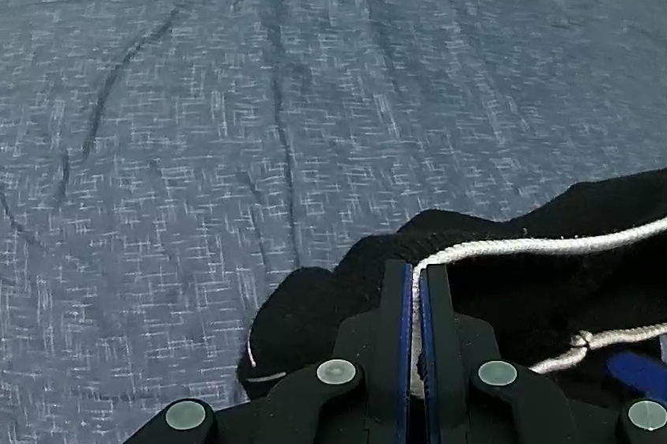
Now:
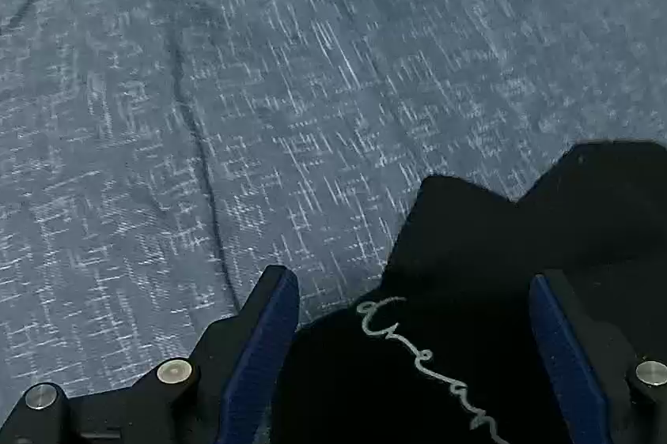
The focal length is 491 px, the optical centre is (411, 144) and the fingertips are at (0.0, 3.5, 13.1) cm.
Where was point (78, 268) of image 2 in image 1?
[189, 213]
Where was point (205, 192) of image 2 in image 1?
[288, 185]
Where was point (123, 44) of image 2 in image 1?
[239, 76]
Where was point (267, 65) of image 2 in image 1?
[339, 115]
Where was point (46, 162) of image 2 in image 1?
[174, 141]
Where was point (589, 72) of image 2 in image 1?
[565, 162]
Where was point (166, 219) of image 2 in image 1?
[259, 196]
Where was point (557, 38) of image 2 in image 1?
[547, 134]
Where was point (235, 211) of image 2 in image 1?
[305, 202]
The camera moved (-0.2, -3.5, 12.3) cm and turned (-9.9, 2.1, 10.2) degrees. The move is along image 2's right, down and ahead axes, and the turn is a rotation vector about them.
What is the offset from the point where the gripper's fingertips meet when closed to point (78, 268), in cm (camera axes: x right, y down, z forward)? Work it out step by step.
Same point in image 1: (189, 213)
Lens distortion: too large to triangulate
Depth ≈ 18.3 cm
Right of the camera ≈ -15.4 cm
Down from the camera ≈ 5.7 cm
Offset = (right, down, depth) - fingertips = (-15.4, 5.7, 18.3) - (0.0, 3.5, 13.1) = (-15.4, 2.2, 5.2) cm
Would the fingertips close on that exact spot? no
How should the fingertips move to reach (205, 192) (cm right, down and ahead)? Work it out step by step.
Same point in image 1: (288, 185)
Lens distortion: noticeable, but triangulation still works here
Without the rotation = (288, 185) rotated by (9.9, -2.1, -10.2) degrees = (271, 123)
Shift in y = 123 - 192 = -69 px
Pixels from centre = 123 - 144 = -21 px
Depth = (focal length × move down - pixels from centre × move ahead) / shift = (491 × (-3.5) - (-21) × 12.3) / (-69) = (-1718.5 - (-258.3)) / (-69) = -1460.2 / (-69) = 21.2 cm
Right of the camera ≈ -9.6 cm
Down from the camera ≈ 2.2 cm
Offset = (right, down, depth) - fingertips = (-9.6, 2.2, 21.2) - (0.0, 3.5, 13.1) = (-9.6, -1.3, 8.1) cm
Would the fingertips close on that exact spot? no
